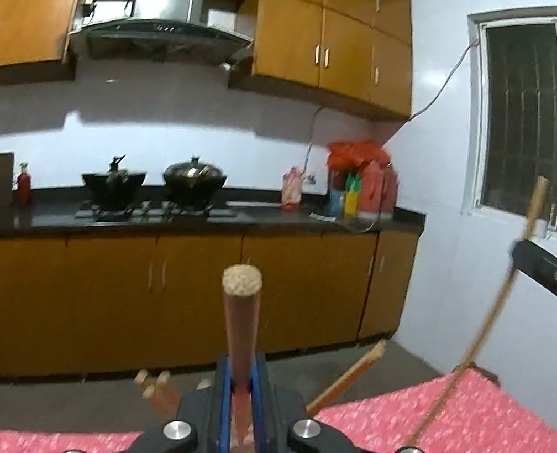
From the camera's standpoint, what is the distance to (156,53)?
1.546 m

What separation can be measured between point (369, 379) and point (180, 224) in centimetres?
125.0

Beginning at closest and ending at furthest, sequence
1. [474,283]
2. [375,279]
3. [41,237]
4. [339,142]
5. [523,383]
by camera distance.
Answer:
[41,237] → [523,383] → [474,283] → [375,279] → [339,142]

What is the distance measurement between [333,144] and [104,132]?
143.0cm

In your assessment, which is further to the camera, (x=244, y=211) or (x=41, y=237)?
(x=244, y=211)

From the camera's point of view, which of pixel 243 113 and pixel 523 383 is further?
pixel 243 113

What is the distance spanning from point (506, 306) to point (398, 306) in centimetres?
75.8

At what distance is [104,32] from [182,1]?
0.440 meters

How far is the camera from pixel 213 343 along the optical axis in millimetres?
1523

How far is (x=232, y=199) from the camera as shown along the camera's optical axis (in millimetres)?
2009

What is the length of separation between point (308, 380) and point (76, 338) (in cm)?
113.3

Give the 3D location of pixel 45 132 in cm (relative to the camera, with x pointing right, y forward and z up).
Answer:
(-120.7, 145.9, 55.8)

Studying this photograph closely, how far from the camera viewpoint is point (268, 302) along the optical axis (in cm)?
160.9

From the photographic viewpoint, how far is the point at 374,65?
1866 mm

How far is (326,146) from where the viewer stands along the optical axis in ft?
7.371

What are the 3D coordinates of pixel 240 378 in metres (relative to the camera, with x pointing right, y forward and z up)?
(-0.011, 0.098, -0.047)

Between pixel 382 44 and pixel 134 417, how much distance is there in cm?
241.7

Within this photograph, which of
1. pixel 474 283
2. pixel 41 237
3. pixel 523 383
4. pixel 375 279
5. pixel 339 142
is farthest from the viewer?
pixel 339 142

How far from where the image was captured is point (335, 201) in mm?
2131

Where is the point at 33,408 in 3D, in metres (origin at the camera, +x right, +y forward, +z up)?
(-1.022, 0.996, -0.731)

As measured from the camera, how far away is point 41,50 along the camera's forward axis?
108.5 cm

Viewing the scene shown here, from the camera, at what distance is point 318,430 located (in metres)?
0.072
